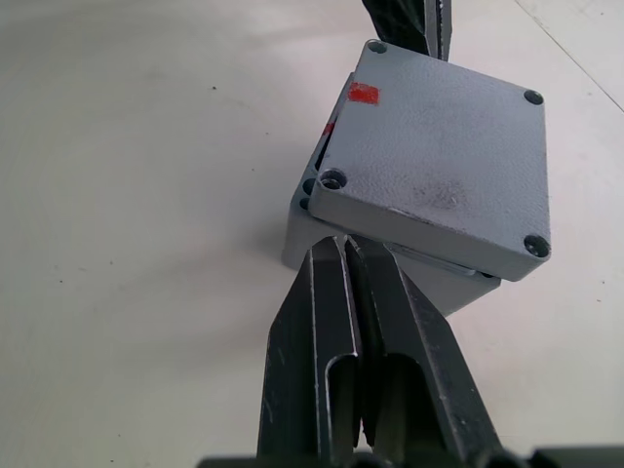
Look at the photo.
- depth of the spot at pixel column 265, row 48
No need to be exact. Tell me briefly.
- 22 centimeters, roughly.
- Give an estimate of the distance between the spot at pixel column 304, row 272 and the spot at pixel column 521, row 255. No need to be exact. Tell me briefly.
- 6 centimeters
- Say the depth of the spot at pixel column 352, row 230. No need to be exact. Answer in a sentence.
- The spot at pixel column 352, row 230 sits about 11 centimeters away.
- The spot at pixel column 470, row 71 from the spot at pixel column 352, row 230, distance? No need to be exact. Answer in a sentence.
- It comes to 7 centimeters.
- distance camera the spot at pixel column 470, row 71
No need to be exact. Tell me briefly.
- Looks like 13 centimeters.
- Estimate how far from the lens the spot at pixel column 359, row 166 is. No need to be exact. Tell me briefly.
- Approximately 10 centimeters.
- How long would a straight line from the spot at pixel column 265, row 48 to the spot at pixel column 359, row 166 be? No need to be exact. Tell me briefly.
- Approximately 15 centimeters.
